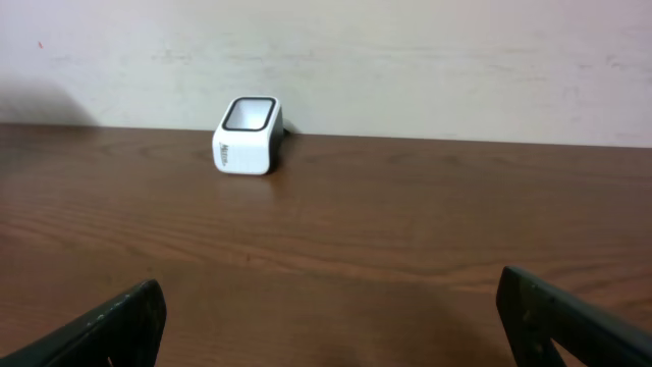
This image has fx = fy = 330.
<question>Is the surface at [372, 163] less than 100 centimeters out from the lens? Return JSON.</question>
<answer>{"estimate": true}</answer>
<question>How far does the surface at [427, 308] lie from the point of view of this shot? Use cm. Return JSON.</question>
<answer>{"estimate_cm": 28.6}</answer>
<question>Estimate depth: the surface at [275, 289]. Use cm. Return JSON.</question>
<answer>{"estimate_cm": 31.0}</answer>
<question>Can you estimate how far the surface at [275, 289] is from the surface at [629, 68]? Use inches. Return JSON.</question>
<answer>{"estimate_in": 23.2}</answer>
